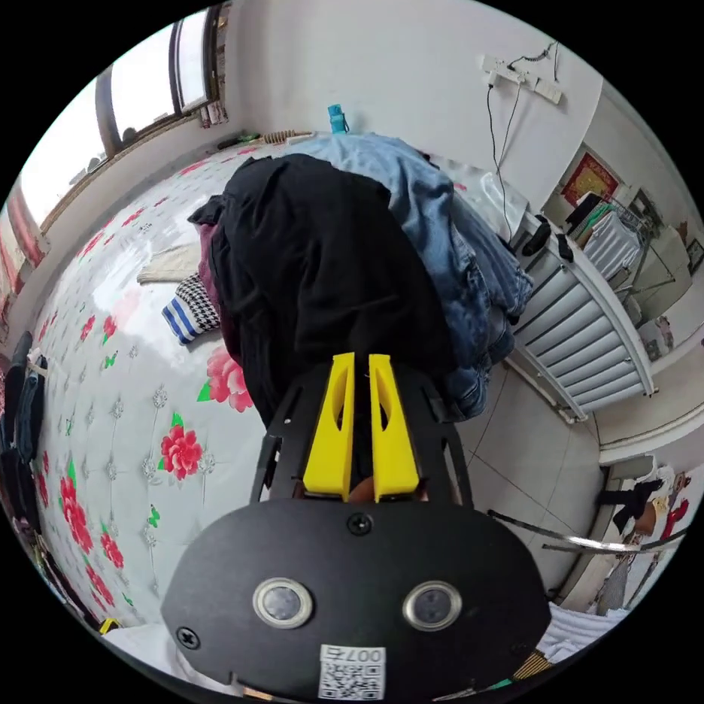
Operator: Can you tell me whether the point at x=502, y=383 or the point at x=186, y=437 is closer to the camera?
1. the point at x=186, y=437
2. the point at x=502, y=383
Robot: 1
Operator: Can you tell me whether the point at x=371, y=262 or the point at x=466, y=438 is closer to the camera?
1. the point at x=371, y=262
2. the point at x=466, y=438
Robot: 1
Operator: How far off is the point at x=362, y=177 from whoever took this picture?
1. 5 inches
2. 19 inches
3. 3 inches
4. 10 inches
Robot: 4
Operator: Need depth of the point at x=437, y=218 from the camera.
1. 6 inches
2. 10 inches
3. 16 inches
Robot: 2
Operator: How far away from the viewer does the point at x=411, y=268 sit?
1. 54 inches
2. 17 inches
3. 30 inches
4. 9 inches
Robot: 4
